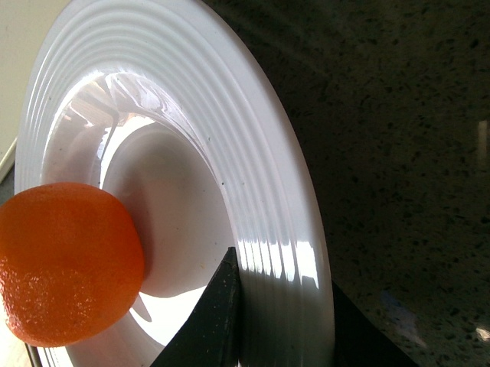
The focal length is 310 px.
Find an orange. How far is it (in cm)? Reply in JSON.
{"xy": [72, 263], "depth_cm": 11.9}
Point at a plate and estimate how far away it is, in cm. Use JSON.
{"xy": [151, 107], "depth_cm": 12.4}
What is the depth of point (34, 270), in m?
0.114
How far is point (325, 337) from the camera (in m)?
0.068
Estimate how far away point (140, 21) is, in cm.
9.4
